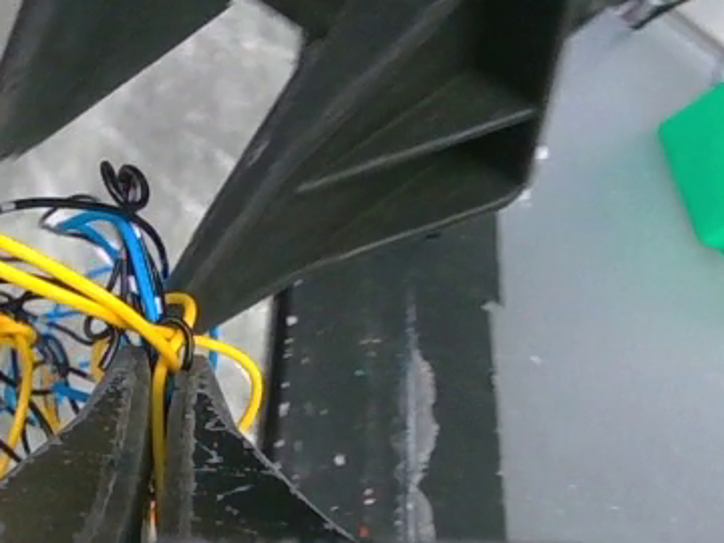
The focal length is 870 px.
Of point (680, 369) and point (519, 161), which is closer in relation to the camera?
point (519, 161)

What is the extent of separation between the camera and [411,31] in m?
0.136

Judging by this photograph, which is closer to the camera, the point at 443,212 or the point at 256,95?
the point at 443,212

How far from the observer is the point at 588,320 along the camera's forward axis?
50.3 centimetres

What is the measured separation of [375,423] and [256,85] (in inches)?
6.77

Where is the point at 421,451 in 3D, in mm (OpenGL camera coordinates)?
(23, -74, -369)

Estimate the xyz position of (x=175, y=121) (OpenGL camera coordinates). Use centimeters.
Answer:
(-8.2, 6.6, -37.3)

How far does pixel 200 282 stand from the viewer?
152 millimetres

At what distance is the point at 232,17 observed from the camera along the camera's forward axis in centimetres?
43.2

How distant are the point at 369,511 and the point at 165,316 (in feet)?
0.721

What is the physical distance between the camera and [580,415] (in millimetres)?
457

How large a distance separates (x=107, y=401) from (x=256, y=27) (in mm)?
360

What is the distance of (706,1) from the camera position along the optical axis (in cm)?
90.1

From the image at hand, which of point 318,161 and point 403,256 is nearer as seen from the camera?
point 318,161

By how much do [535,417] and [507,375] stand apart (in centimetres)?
2.3

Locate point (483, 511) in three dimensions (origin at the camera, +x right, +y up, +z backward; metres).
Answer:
(0.049, -0.101, -0.378)

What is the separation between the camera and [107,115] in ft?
1.143

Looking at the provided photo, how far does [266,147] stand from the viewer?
14.6 centimetres

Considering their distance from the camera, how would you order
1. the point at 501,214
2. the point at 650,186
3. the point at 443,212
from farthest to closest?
1. the point at 650,186
2. the point at 501,214
3. the point at 443,212

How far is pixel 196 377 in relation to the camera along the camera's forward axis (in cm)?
12.7

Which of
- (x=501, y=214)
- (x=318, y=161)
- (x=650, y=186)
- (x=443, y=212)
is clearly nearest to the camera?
(x=318, y=161)

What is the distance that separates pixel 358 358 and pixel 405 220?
204mm

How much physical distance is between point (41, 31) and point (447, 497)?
0.261m
